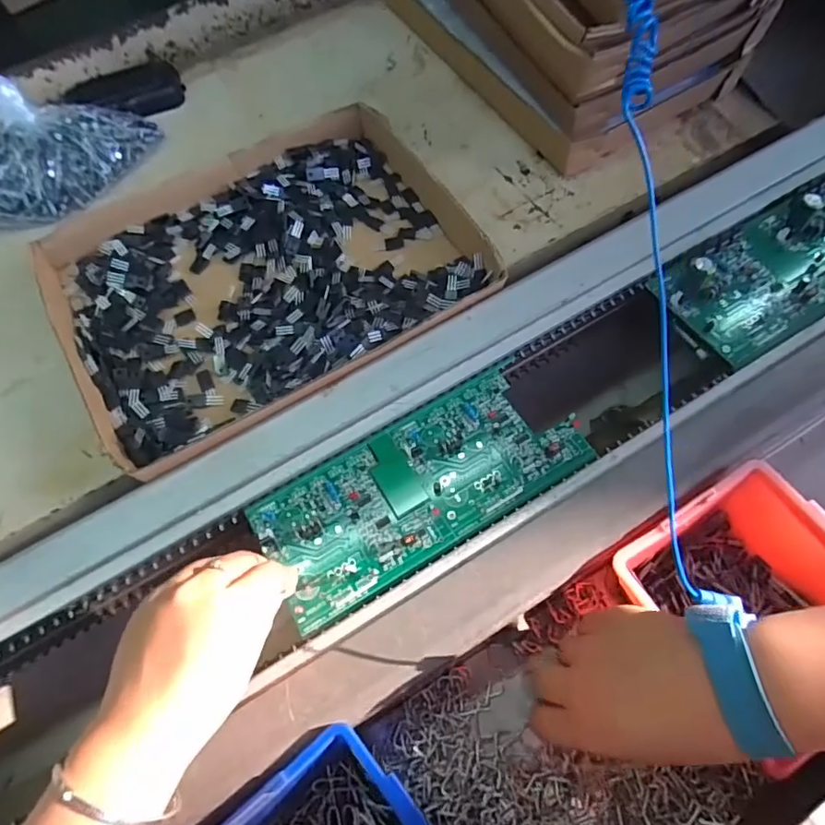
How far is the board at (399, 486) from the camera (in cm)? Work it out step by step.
Edge pixels: (289, 609), (579, 430)
Physical span ≈ 22.7 cm
Span in the image = sqrt((579 - 289)^2 + (609 - 430)^2) = 341 px
Focal length ≈ 550 px
Depth = focal length * physical span / span in the image = 550 * 22.7 / 341 = 36.6 cm
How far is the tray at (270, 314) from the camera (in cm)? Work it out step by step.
Edge pixels: (73, 380), (451, 192)
Physical span ≈ 33.8 cm
Span in the image = sqrt((451 - 73)^2 + (380 - 192)^2) = 422 px
Depth = focal length * physical span / span in the image = 550 * 33.8 / 422 = 44.1 cm
